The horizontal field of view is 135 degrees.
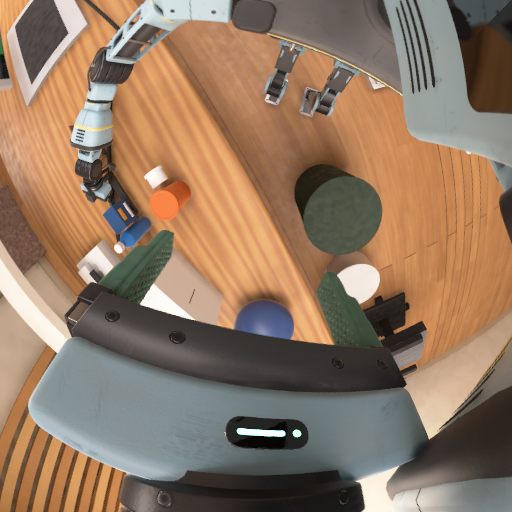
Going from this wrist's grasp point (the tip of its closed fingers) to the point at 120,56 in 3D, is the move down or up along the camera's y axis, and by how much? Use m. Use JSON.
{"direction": "up", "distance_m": 0.430}

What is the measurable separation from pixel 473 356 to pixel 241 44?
17.720ft

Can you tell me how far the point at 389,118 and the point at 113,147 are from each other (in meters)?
1.641

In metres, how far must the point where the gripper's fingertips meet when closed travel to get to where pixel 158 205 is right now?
0.536

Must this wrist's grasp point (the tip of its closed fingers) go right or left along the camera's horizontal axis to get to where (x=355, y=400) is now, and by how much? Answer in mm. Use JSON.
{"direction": "right", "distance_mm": 33}

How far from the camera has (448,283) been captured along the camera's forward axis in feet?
6.113

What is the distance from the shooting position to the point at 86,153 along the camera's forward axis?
17.04 inches

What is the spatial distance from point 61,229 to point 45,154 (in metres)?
0.387

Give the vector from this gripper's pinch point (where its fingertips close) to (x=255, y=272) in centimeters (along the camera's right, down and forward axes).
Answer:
(0.3, 6.0, 71.5)

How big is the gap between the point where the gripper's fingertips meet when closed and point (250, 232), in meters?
0.629

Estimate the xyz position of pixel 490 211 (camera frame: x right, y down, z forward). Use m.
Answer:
(2.564, -0.487, 1.345)

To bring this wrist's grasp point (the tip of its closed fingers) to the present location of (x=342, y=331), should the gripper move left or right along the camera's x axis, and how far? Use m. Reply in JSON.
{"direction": "right", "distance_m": 0.054}

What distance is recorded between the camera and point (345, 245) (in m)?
1.132

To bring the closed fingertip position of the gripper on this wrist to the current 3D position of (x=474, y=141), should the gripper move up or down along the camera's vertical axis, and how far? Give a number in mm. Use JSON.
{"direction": "up", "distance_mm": 46}

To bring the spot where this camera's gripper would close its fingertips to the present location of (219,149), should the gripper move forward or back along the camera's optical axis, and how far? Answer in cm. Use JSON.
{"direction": "forward", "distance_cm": 47.0}

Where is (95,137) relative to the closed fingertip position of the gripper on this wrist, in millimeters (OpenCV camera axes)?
(-408, -310, 242)

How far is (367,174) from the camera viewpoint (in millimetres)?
1353

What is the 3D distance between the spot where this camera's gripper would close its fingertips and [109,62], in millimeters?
549

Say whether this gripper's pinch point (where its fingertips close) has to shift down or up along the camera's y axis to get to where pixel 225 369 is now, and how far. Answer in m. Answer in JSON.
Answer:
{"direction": "down", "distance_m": 0.023}

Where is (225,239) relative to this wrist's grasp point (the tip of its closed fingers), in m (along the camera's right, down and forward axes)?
(-0.107, -0.066, 0.640)
